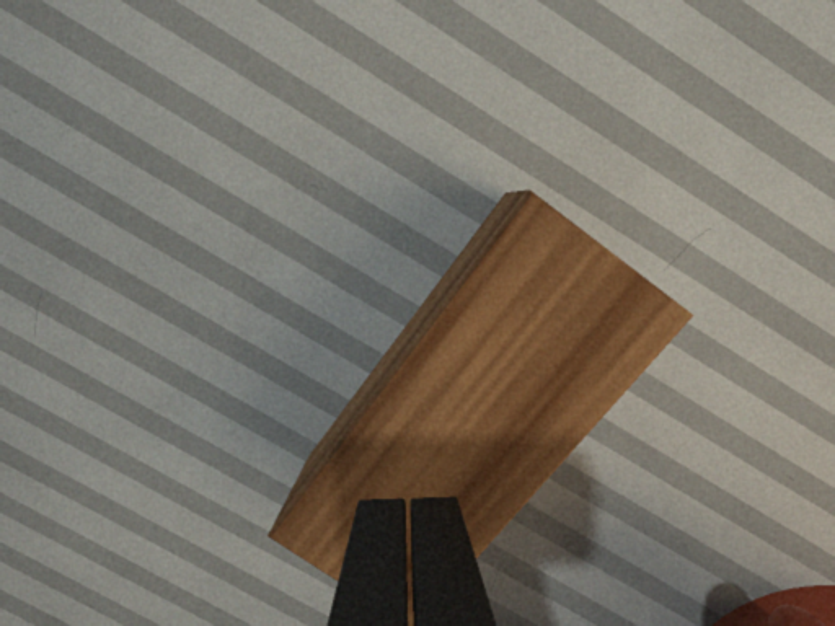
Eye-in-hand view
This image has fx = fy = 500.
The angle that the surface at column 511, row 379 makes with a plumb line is 90°.
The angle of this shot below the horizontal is 77°.
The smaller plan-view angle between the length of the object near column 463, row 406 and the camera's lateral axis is 54°.
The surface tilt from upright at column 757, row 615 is 3°.
